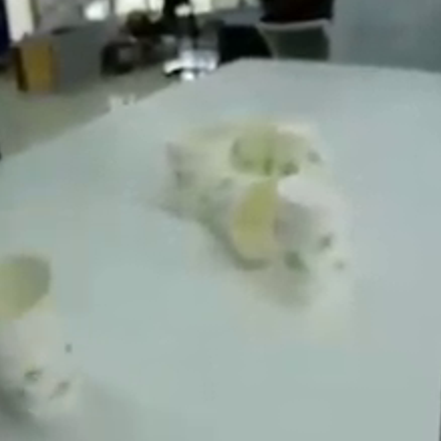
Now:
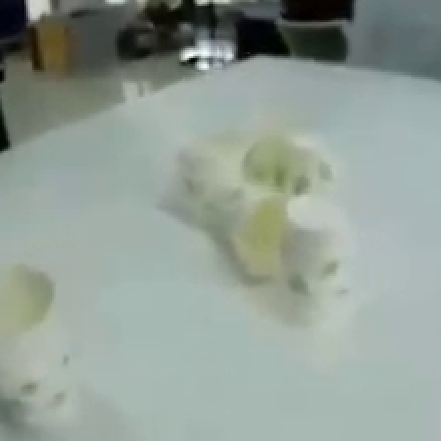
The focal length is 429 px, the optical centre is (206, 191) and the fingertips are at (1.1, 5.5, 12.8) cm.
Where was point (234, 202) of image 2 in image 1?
[224, 191]
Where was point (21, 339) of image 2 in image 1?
[22, 321]
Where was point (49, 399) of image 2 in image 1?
[52, 388]
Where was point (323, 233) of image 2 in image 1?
[316, 209]
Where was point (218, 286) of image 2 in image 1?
[213, 272]
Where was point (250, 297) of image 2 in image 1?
[245, 280]
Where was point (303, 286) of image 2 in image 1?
[299, 263]
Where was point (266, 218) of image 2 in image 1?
[257, 202]
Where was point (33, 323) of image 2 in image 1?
[33, 301]
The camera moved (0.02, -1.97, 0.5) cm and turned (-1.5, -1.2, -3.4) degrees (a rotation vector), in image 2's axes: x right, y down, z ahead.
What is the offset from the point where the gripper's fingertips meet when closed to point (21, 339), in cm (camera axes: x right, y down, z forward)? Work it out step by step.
In image 1: (22, 321)
Lens distortion: too large to triangulate
Estimated depth: about 19.1 cm
Right of the camera: about -9.3 cm
Down from the camera: about 7.4 cm
From the fingertips = (right, down, depth) - fingertips = (-9.3, 7.4, 19.1) - (1.1, 5.5, 12.8) = (-10.4, 1.9, 6.3) cm
Between the fingers? no
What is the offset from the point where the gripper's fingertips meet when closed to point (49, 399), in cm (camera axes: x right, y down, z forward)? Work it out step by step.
In image 1: (52, 388)
Lens distortion: too large to triangulate
Estimated depth: about 21.5 cm
Right of the camera: about -9.1 cm
Down from the camera: about 12.1 cm
From the fingertips = (right, down, depth) - fingertips = (-9.1, 12.1, 21.5) - (1.1, 5.5, 12.8) = (-10.2, 6.6, 8.7) cm
Between the fingers? no
